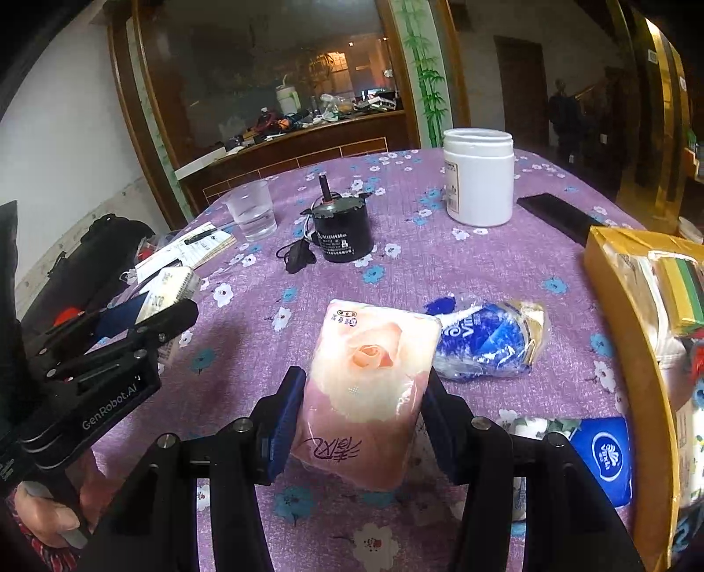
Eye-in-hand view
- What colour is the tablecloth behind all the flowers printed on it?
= The tablecloth is purple.
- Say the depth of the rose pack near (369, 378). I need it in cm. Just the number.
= 10.3
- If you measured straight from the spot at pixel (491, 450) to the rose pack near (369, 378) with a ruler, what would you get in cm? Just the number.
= 5.5
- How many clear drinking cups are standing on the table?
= There is one clear cup on the table.
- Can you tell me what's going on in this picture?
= A black gripper is holding a pack with a rose design over a table with a flowery cloth, where other packs, a clear cup, a white tub and a small black motor-like device also sit.
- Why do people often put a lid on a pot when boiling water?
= A lid keeps the heat in, so the water boils faster.
